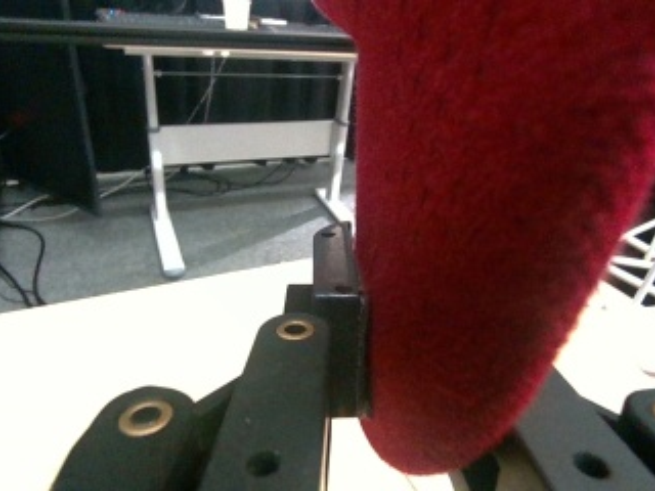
> How far back from the lens is the point at column 35, row 54? A rough figure will do.
About 1.4 meters from the camera.
> Locate the red fabric with one point. Answer 'none' if you can't see it.
column 506, row 205
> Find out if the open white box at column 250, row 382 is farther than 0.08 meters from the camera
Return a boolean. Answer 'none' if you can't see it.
none
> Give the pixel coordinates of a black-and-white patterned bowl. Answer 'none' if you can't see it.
none
> What is the depth value of the point at column 56, row 297? A rough figure will do.
It's 1.3 meters away.
